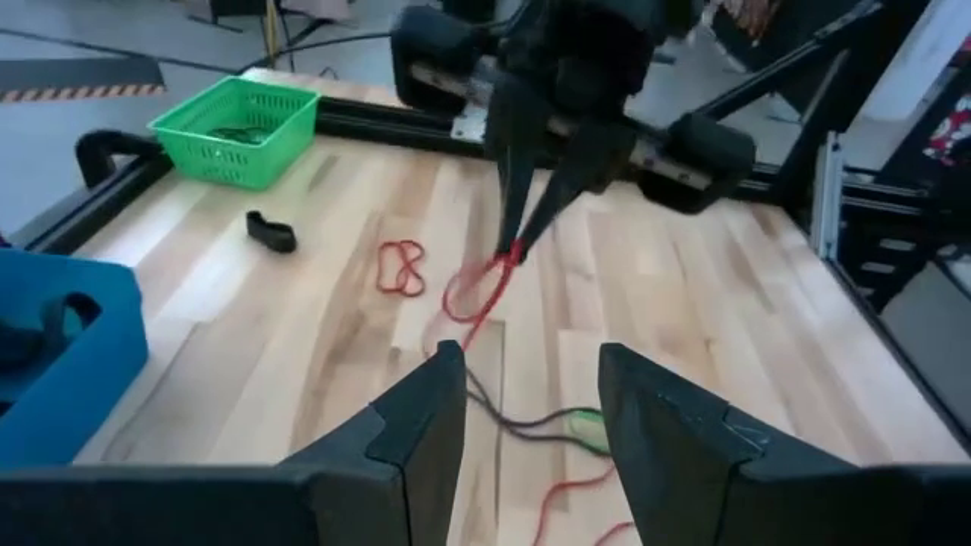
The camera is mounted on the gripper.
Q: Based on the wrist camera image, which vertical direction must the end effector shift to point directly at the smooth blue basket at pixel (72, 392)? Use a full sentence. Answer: In the gripper's camera frame, the direction toward the smooth blue basket is down.
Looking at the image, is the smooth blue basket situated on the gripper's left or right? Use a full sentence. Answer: With respect to the fingers, the smooth blue basket is located on the left.
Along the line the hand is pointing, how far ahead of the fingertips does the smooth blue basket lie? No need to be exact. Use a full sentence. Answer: The remaining forward travel before the fingers are even with the smooth blue basket is 128 millimeters.
